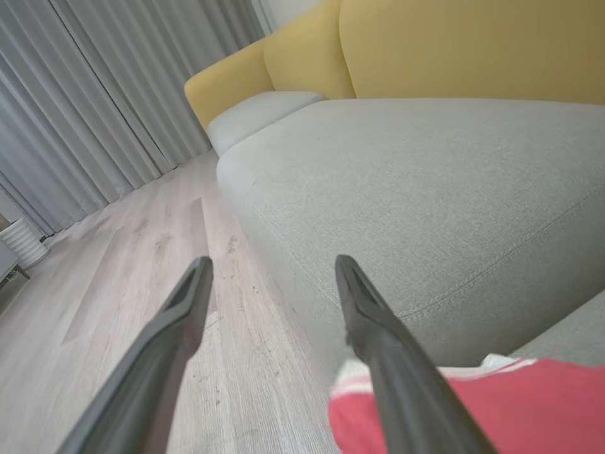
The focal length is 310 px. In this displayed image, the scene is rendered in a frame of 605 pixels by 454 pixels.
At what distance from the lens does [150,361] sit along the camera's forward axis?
63 mm

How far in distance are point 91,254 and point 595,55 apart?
2432mm

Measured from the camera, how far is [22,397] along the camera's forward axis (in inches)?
37.80

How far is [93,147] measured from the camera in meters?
2.810

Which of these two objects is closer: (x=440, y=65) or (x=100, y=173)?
(x=440, y=65)

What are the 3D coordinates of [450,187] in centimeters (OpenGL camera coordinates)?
(20.2, 5.4, -44.4)

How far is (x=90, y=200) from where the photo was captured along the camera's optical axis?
295.6 cm

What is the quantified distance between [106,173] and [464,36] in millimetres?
3206

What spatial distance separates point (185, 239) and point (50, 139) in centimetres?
227.2

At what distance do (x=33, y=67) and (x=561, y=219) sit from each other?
3.624 meters

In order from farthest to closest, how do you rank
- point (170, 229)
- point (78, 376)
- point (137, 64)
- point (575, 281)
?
1. point (137, 64)
2. point (170, 229)
3. point (78, 376)
4. point (575, 281)

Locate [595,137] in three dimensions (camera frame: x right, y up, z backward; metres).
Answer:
(0.394, 0.121, -0.438)

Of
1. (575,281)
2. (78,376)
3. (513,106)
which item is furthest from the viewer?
(78,376)

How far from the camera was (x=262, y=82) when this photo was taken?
2319 millimetres

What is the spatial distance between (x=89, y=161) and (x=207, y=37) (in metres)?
1.649

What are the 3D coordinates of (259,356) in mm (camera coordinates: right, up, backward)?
(-112, -335, -775)

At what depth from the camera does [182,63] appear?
2.837 metres

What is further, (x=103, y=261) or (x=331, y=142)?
(x=103, y=261)

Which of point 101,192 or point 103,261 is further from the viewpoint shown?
point 101,192

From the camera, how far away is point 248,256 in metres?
1.188

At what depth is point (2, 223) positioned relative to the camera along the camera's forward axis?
86.74 inches

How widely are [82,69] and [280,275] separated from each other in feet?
10.299

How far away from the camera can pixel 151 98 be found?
9.330ft
